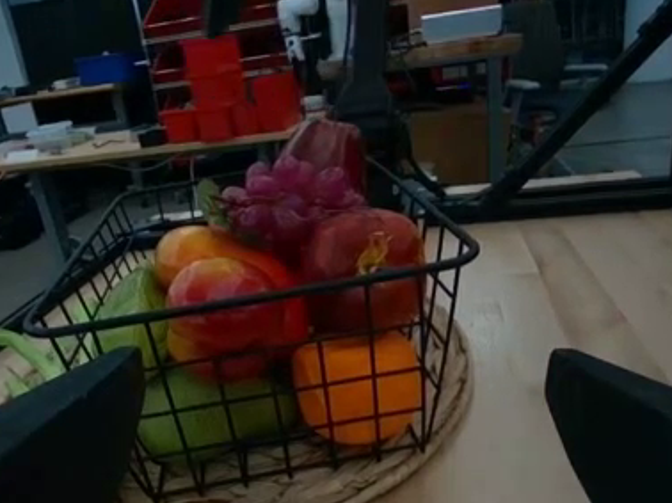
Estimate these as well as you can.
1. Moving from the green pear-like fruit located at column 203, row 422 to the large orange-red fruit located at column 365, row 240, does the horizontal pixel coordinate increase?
yes
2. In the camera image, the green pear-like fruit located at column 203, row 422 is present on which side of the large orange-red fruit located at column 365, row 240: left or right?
left
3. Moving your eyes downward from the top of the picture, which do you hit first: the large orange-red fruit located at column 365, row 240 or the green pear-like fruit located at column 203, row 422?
the large orange-red fruit
